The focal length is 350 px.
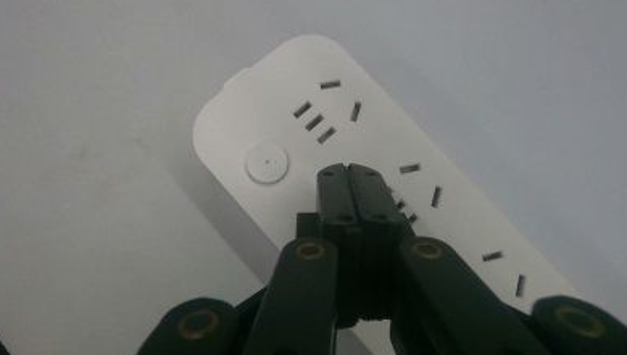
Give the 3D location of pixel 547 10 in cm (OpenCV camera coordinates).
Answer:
(12.1, -8.7, 18.1)

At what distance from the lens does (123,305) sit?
13.8 cm

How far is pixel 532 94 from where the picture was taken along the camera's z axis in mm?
172

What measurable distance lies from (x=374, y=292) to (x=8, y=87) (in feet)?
0.56

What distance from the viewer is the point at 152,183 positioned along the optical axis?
146 mm

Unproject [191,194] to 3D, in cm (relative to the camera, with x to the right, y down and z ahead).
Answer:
(-5.2, 0.7, 14.7)

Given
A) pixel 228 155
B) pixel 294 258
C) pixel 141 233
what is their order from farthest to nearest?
pixel 141 233
pixel 228 155
pixel 294 258

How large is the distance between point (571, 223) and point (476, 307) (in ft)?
0.47

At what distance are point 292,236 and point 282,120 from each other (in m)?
0.04

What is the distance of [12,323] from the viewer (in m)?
0.13

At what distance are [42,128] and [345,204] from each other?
0.463ft

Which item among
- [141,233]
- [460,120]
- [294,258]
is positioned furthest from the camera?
[460,120]

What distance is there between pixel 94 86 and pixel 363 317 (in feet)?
0.48

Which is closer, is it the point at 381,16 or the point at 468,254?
the point at 468,254

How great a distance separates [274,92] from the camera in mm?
125

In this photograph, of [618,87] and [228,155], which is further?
[618,87]

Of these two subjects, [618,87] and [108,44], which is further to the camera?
[618,87]

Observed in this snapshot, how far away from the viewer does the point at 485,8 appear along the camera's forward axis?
0.18 meters

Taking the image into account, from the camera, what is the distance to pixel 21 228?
0.14 metres

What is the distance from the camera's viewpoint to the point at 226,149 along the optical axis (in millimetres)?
120

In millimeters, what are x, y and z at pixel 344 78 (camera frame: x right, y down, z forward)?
(11, -36, 128)

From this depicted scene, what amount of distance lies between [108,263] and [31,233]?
0.03 m

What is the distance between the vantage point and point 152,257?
0.466 ft
